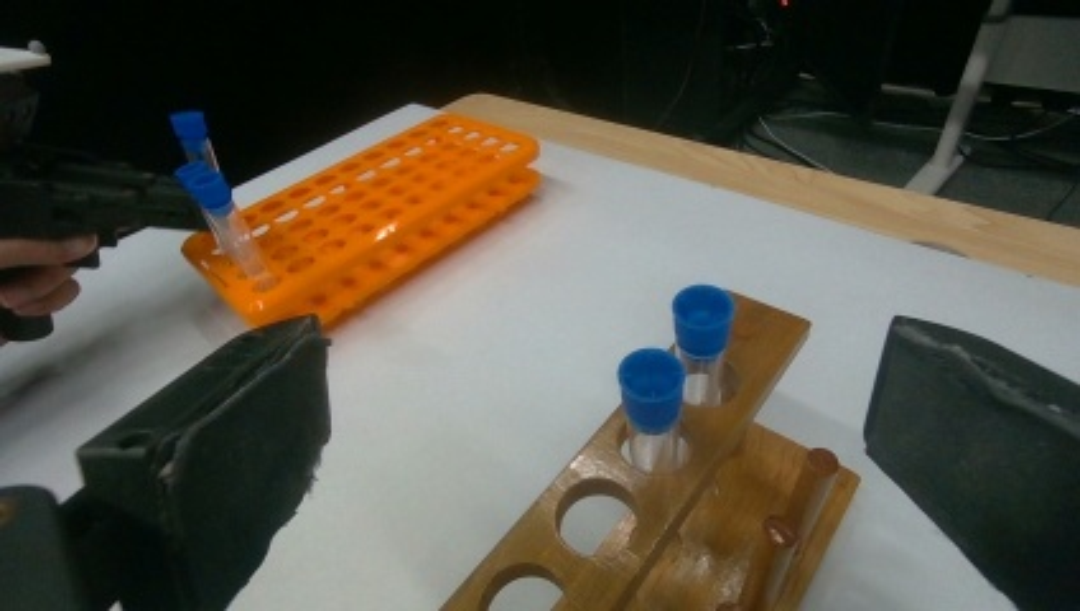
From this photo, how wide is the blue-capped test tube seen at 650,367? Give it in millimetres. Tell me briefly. 13 millimetres, roughly.
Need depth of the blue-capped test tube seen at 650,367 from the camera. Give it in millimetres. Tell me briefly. Maybe 140 millimetres.
